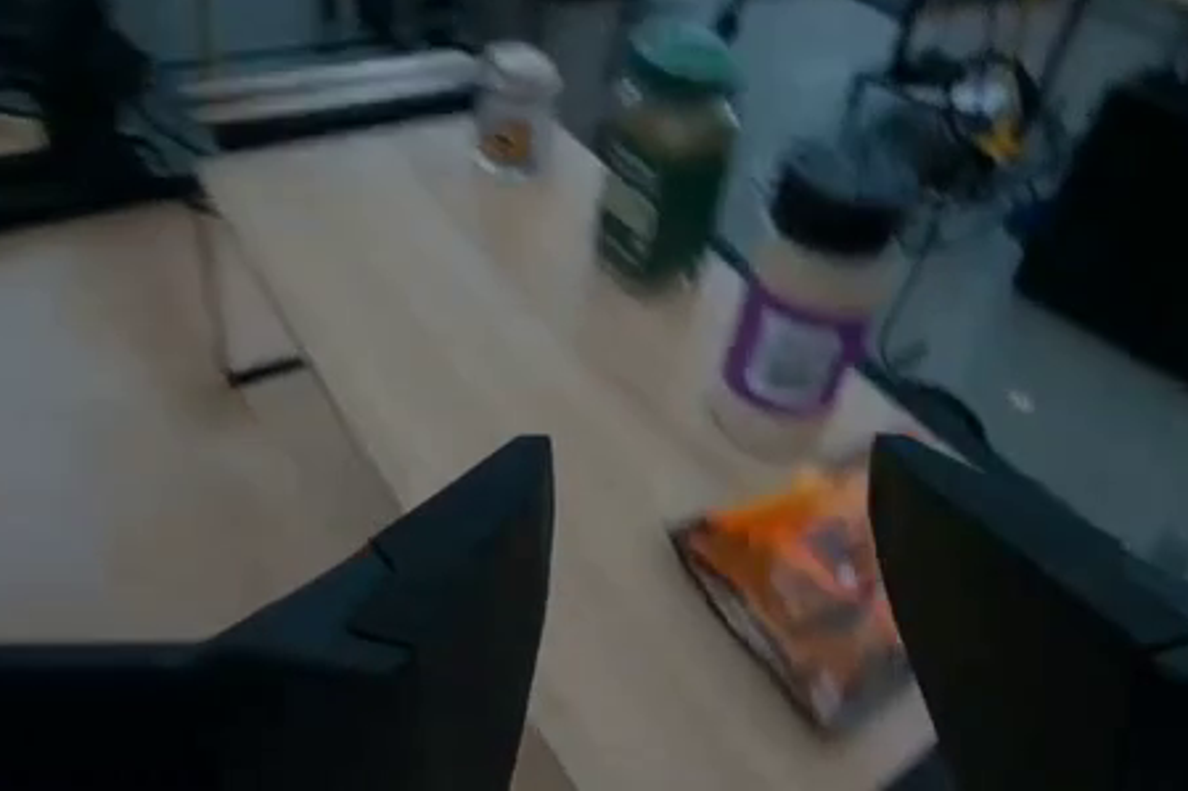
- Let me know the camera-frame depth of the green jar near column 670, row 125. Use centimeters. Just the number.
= 34.5
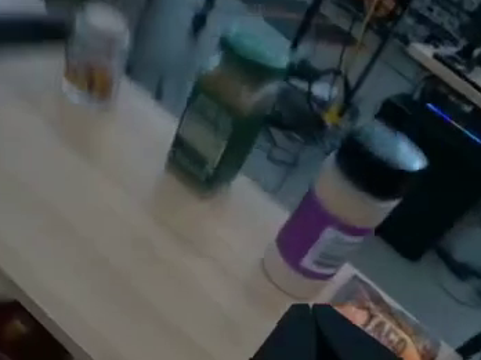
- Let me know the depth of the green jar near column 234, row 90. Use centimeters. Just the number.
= 27.0
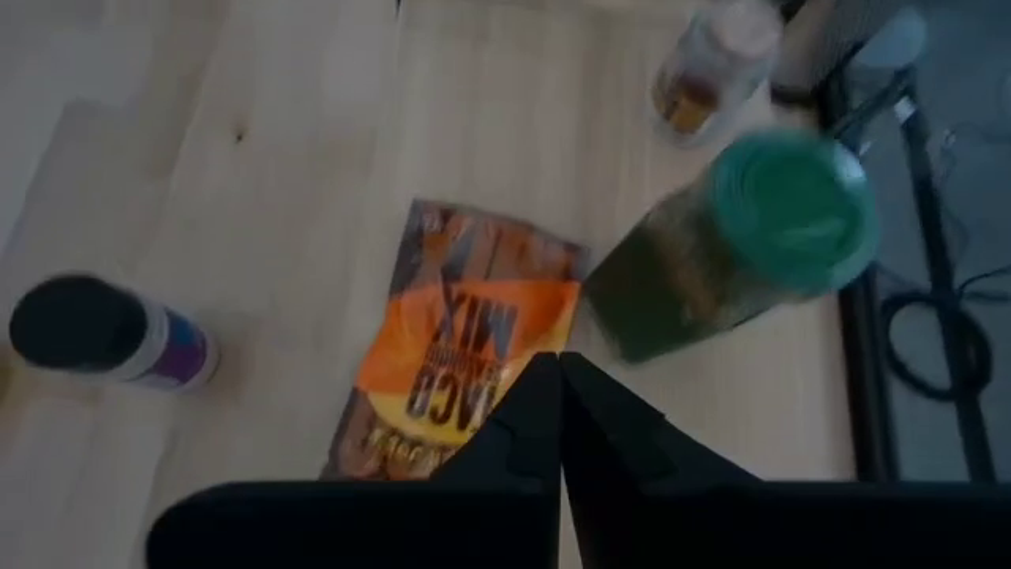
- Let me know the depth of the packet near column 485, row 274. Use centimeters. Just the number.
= 20.8
